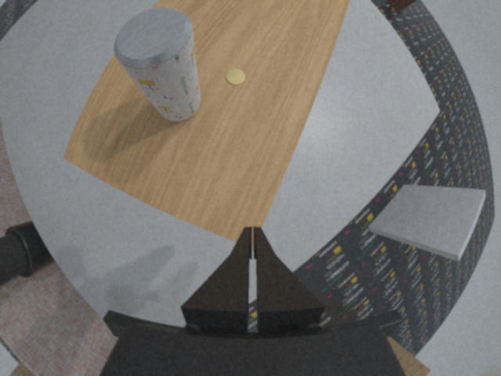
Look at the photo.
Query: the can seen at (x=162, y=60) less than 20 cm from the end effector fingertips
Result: Yes.
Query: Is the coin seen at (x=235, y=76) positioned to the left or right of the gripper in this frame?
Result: left
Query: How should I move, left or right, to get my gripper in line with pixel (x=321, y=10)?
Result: right
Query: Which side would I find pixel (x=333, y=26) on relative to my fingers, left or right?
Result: right
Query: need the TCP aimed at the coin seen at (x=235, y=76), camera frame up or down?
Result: up
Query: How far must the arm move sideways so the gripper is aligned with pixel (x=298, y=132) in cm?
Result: 5.9 right
